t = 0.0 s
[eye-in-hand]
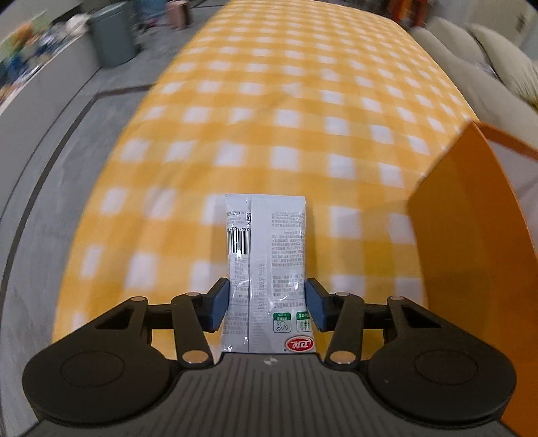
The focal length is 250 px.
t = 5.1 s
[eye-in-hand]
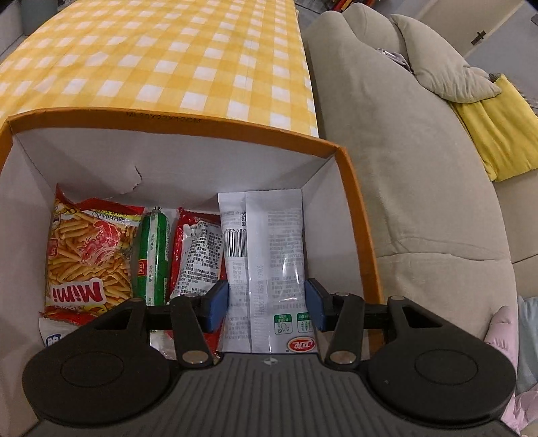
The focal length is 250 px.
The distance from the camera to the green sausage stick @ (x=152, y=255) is sixteen centimetres.
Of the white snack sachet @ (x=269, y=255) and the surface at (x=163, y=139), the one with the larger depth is the white snack sachet @ (x=269, y=255).
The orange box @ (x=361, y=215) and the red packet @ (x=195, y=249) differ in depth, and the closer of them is the orange box.
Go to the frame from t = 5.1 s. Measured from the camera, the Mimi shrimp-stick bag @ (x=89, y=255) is fourteen centimetres away.
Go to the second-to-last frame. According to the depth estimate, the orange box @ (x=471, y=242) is thirteen centimetres from the camera.
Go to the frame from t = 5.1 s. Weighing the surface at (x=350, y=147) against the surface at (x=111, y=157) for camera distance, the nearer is the surface at (x=111, y=157).
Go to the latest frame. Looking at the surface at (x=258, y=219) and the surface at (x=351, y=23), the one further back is the surface at (x=351, y=23).
